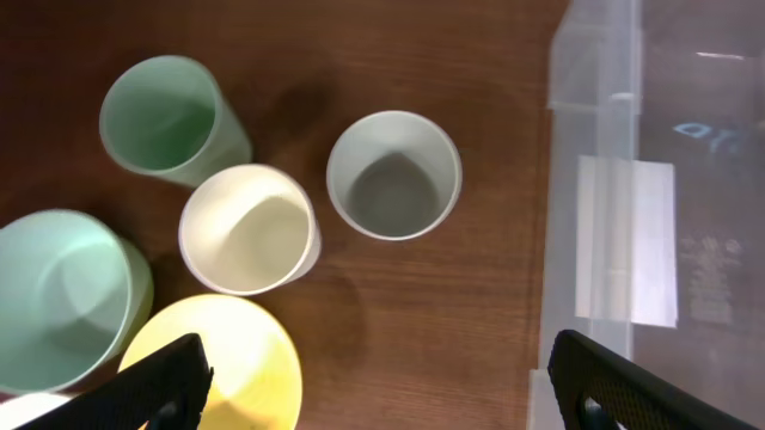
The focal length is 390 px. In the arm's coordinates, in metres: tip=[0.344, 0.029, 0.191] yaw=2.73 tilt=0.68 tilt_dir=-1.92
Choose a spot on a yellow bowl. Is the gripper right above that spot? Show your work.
Yellow bowl: pixel (256, 392)
Going straight down, the gripper lands at: (395, 319)
Offset right in the picture ≈ -0.102 m
Offset up in the picture ≈ -0.053 m
Picture right, in the arm's axes = (cos(yaw), sin(yaw)) = (cos(2.73), sin(2.73)) = (-0.916, 0.400)
Picture up, in the arm's axes = (-sin(yaw), cos(yaw)) = (-0.400, -0.916)
Move = offset right × picture right + offset up × picture up = -0.102 × (-0.916, 0.400) + (-0.053) × (-0.400, -0.916) = (0.115, 0.008) m
Target = tip + move = (0.344, 0.029) + (0.115, 0.008) = (0.459, 0.037) m
Length of the move = √(0.115² + 0.008²) = 0.115 m
Lined up (within 0.02 m)? 0.115 ≥ 0.02, so no
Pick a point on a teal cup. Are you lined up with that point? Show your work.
Teal cup: pixel (75, 275)
Going straight down, the gripper lands at: (395, 319)
Offset right in the picture ≈ -0.254 m
Offset up in the picture ≈ 0.031 m
Picture right, in the arm's axes = (cos(yaw), sin(yaw)) = (cos(2.73), sin(2.73)) = (-0.916, 0.400)
Picture up, in the arm's axes = (-sin(yaw), cos(yaw)) = (-0.400, -0.916)
Move = offset right × picture right + offset up × picture up = -0.254 × (-0.916, 0.400) + 0.031 × (-0.400, -0.916) = (0.220, -0.130) m
Target = tip + move = (0.344, 0.029) + (0.220, -0.130) = (0.564, -0.101) m
Length of the move = √(0.220² + (-0.130)²) = 0.256 m
Lined up (within 0.02 m)? 0.256 ≥ 0.02, so no
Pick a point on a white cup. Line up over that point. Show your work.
White cup: pixel (248, 234)
Going straight down, the gripper lands at: (395, 319)
Offset right in the picture ≈ -0.114 m
Offset up in the picture ≈ 0.063 m
Picture right, in the arm's axes = (cos(yaw), sin(yaw)) = (cos(2.73), sin(2.73)) = (-0.916, 0.400)
Picture up, in the arm's axes = (-sin(yaw), cos(yaw)) = (-0.400, -0.916)
Move = offset right × picture right + offset up × picture up = -0.114 × (-0.916, 0.400) + 0.063 × (-0.400, -0.916) = (0.079, -0.103) m
Target = tip + move = (0.344, 0.029) + (0.079, -0.103) = (0.423, -0.074) m
Length of the move = √(0.079² + (-0.103)²) = 0.130 m
Lined up before the move (within 0.02 m)? 0.130 ≥ 0.02, so no
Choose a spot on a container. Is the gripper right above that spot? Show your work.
Container: pixel (654, 250)
Going straight down, the gripper lands at: (395, 319)
Offset right in the picture ≈ 0.194 m
Offset up in the picture ≈ 0.052 m
Picture right, in the arm's axes = (cos(yaw), sin(yaw)) = (cos(2.73), sin(2.73)) = (-0.916, 0.400)
Picture up, in the arm's axes = (-sin(yaw), cos(yaw)) = (-0.400, -0.916)
Move = offset right × picture right + offset up × picture up = 0.194 × (-0.916, 0.400) + 0.052 × (-0.400, -0.916) = (-0.199, 0.030) m
Target = tip + move = (0.344, 0.029) + (-0.199, 0.030) = (0.145, 0.059) m
Length of the move = √((-0.199)² + 0.030²) = 0.201 m
Lined up (within 0.02 m)? 0.201 ≥ 0.02, so no
